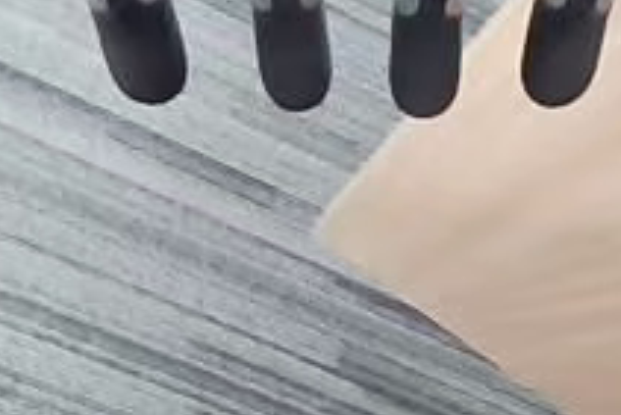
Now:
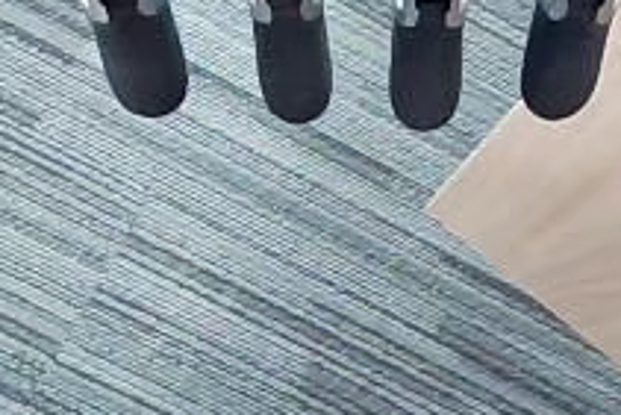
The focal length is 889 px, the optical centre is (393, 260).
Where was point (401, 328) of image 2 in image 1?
[296, 363]
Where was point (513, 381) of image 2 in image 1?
[421, 410]
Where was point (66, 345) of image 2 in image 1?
out of view
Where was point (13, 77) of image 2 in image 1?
out of view
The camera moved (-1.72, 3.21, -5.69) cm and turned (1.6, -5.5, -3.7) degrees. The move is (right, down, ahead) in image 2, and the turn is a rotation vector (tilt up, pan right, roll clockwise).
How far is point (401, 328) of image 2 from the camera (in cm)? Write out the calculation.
Match in image 1: (296, 363)
Lens distortion: small
Corrected for the turn = (296, 363) rotated by (-1.6, 5.5, 3.7) degrees = (374, 384)
Shift in y = 384 - 328 = 56 px
Pixels from centre = 384 - 260 = 124 px
Depth = (focal length · move down - pixels from centre · move ahead) / shift = (889 · 3.21 - 124 · (-5.69)) / 56 = (2853.69 - (-705.56)) / 56 = 3559.25 / 56 = 63.6 cm
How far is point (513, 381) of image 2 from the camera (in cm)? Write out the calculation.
Match in image 1: (421, 410)
Lens distortion: small
Corrected for the turn = (421, 410) rotated by (-1.6, 5.5, 3.7) degrees = (497, 441)
Shift in y = 441 - 381 = 60 px
Pixels from centre = 441 - 260 = 181 px
Depth = (focal length · move down - pixels from centre · move ahead) / shift = (889 · 3.21 - 181 · (-5.69)) / 60 = (2853.69 - (-1029.89)) / 60 = 3883.58 / 60 = 64.7 cm
